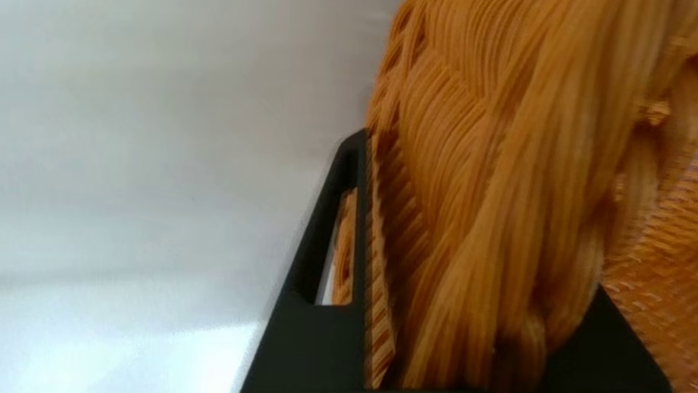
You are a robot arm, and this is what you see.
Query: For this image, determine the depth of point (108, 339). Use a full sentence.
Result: The depth of point (108, 339) is 21.2 centimeters.
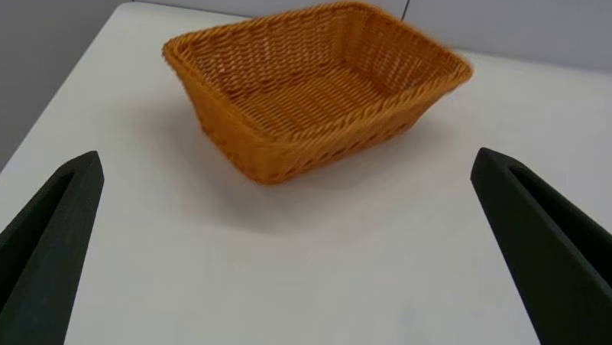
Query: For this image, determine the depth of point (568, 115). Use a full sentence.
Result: The depth of point (568, 115) is 70.5 centimeters.
